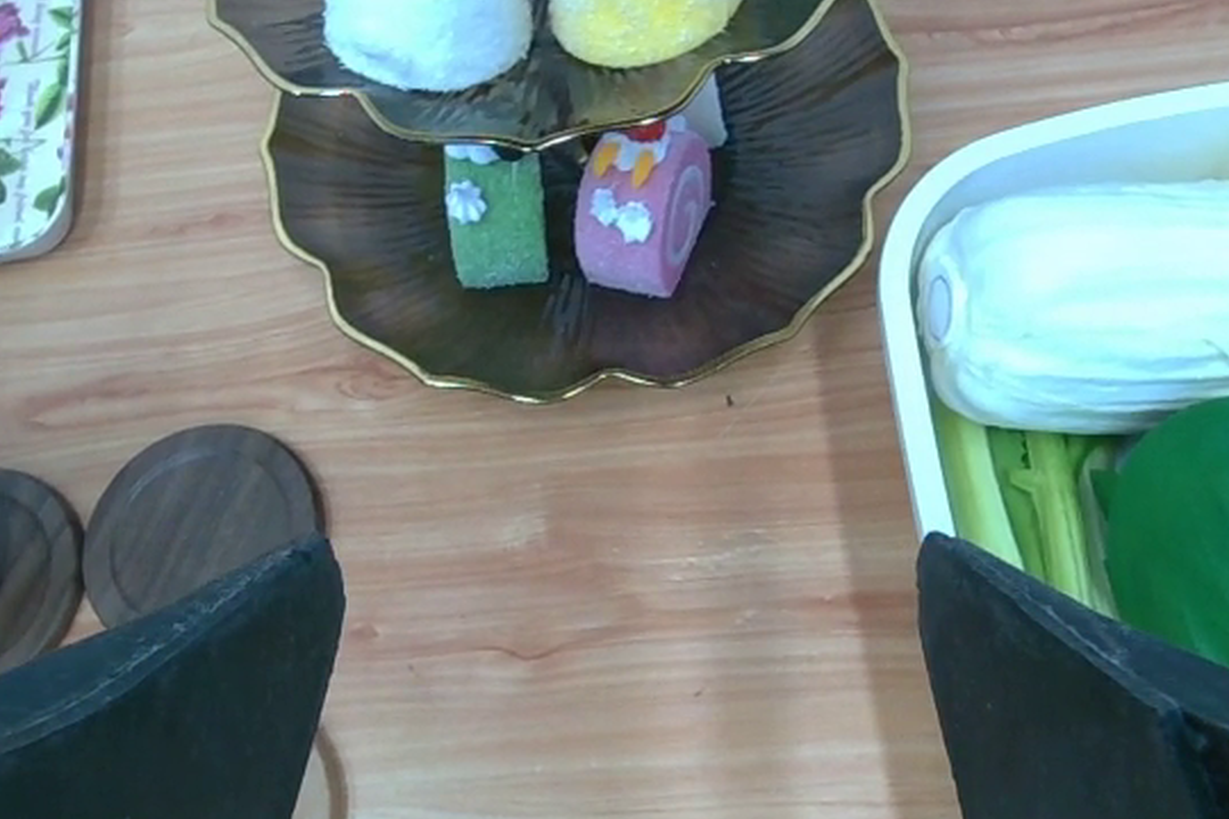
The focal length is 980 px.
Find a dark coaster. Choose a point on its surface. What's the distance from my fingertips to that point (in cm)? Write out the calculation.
Where the fingertips would meet: at (590, 561), depth ≈ 14.9 cm
Dark coaster: at (208, 503), depth ≈ 36.4 cm
Forward = object depth - fingertip depth = 36.4 - 14.9 = 21.5 cm
Right of the fingertips ≈ -15.2 cm
Down from the fingertips ≈ 0.5 cm
Straight-line distance = √(forward² + right² + down²) = √(21.5² + (-15.2)² + 0.5²) = 26.3 cm
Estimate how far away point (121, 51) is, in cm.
45.1
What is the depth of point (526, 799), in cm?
32.5
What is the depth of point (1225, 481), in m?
0.266
